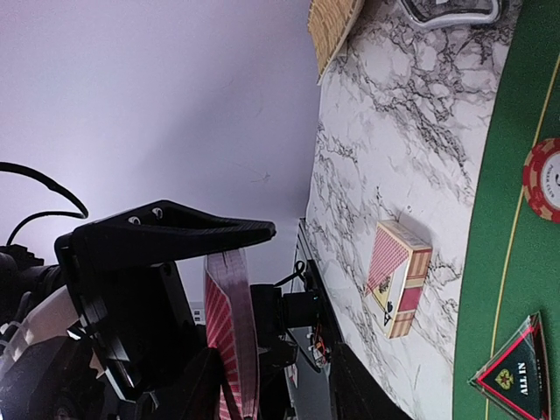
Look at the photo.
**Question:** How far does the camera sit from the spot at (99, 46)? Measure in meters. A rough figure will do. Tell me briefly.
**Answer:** 0.43 m, roughly.

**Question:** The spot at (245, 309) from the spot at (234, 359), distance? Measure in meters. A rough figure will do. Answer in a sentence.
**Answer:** My estimate is 0.02 m.

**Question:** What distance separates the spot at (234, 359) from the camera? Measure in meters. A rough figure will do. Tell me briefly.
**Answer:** Roughly 0.09 m.

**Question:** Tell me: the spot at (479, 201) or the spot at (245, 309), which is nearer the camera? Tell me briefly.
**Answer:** The spot at (245, 309), I think.

